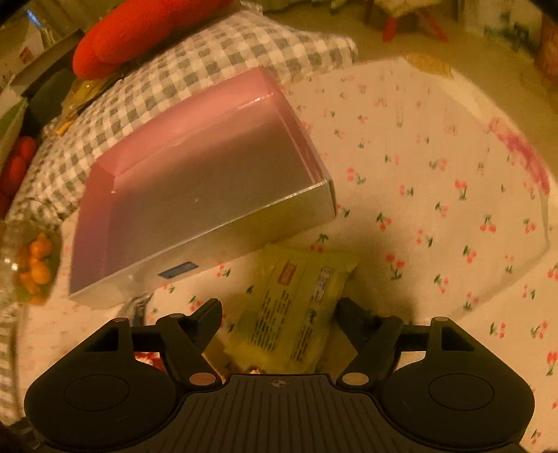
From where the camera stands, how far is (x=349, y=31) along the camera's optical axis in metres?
0.941

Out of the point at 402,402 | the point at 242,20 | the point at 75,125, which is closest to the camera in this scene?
the point at 402,402

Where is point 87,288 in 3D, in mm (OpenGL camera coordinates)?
(-168, -42, -180)

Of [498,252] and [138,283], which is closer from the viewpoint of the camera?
[498,252]

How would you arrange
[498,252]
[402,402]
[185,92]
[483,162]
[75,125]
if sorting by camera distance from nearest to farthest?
[402,402]
[498,252]
[483,162]
[185,92]
[75,125]

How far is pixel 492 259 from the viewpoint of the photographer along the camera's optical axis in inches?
5.51

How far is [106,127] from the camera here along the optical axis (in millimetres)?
287

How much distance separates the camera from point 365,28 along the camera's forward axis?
92.3cm

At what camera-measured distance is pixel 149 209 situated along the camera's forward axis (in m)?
0.263

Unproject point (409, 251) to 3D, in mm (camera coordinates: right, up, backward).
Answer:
(90, -8, -164)

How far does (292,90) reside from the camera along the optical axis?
277mm

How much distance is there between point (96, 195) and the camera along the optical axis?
0.268 meters

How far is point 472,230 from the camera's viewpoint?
15.4 centimetres

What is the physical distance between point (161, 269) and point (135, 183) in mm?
175

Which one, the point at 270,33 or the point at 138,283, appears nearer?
the point at 138,283

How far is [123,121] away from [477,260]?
42.0 cm

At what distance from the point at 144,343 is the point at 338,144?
213 millimetres

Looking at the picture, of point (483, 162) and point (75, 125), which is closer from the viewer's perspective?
point (483, 162)

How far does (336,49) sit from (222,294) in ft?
1.068

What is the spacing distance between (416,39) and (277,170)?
118.4cm

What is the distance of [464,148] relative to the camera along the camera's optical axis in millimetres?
181

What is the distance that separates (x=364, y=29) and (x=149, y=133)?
4.110ft

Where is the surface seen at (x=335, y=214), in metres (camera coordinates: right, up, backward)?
(0.041, 0.019, -0.188)
